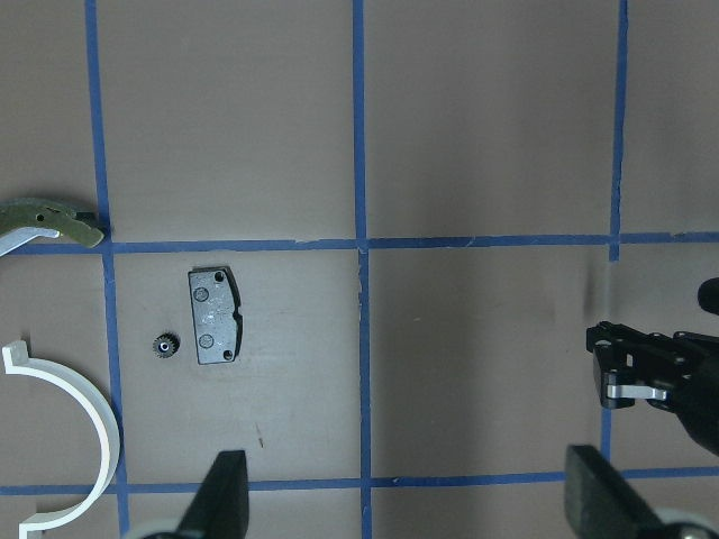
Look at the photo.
how far to the small dark toothed bearing gear seen at (x=165, y=345) from the fingertips
Measure in inches. No need to be exact.
15 inches

